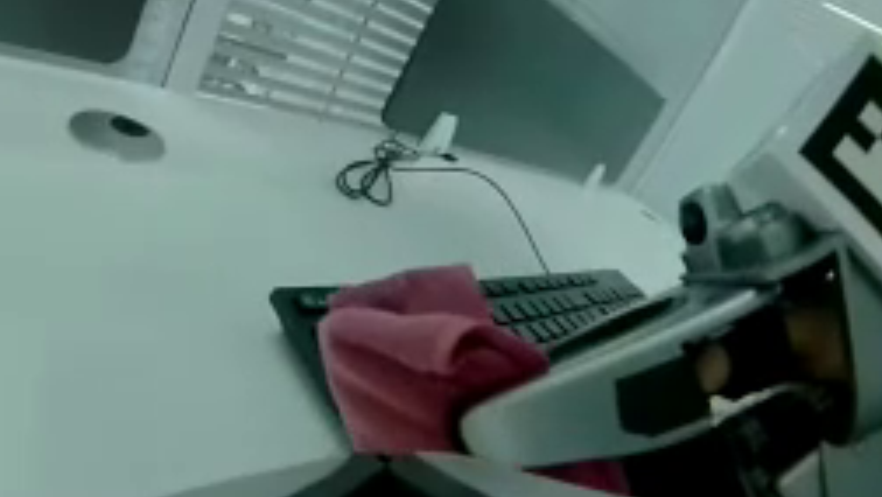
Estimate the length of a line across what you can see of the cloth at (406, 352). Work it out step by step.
Real span ≈ 5.8 cm
Edges: (350, 288), (461, 415)
Span in pixels = sqrt((461 - 350)^2 + (415 - 288)^2) = 169 px
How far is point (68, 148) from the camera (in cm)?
30.0
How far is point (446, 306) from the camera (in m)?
0.182
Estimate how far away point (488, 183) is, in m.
0.702
